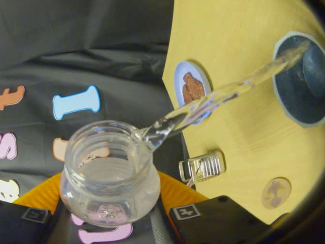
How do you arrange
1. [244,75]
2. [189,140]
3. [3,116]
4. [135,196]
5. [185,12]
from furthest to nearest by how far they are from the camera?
[3,116]
[189,140]
[185,12]
[244,75]
[135,196]

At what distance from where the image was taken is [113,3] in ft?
2.17

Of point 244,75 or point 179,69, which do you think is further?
point 179,69

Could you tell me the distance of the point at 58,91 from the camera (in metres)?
0.81

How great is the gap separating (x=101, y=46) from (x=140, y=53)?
1.007ft

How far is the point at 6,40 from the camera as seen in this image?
2.113 feet

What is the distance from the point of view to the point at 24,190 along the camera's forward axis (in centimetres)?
56.9

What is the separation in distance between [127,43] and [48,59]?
25.26 inches

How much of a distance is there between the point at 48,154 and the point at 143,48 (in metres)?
0.94

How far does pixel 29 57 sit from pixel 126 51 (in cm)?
84.6

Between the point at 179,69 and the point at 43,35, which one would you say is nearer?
the point at 179,69

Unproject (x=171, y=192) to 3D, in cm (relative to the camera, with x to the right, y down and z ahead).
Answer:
(1.1, 6.1, 11.2)

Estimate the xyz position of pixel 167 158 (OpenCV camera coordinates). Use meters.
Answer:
(0.032, 0.190, 0.723)

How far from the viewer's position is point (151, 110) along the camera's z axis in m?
0.78

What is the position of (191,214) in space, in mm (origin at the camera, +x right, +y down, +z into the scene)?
(22, 60, 76)

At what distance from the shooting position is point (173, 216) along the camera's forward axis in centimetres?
7.7

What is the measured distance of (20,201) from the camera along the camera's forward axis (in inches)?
2.42

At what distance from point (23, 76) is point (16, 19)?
0.57 metres

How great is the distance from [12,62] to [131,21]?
3.811ft

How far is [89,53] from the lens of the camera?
92.6 centimetres

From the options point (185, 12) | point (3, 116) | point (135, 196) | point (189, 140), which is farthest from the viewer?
point (3, 116)

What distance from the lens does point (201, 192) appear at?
52.1cm

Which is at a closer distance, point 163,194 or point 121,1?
point 163,194
